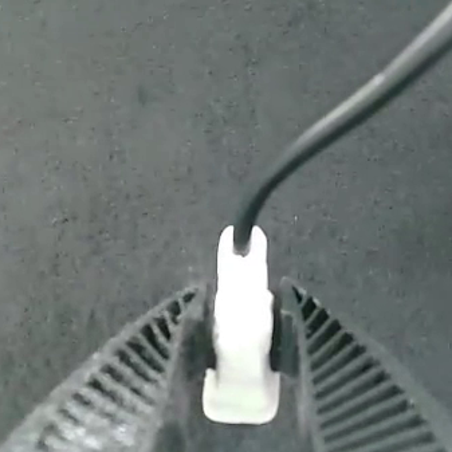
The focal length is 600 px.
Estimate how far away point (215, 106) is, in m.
0.251
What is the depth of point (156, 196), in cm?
24.5
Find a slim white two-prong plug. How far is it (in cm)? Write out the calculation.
Location: (243, 348)
Endpoints: (241, 255), (241, 423)
Apparent size = 423 - 255 = 168 px
True size ≈ 3.7 cm
Depth = focal length × true size / apparent size = 600 × 3.7 / 168 = 13.2 cm
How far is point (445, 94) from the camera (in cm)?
22.9
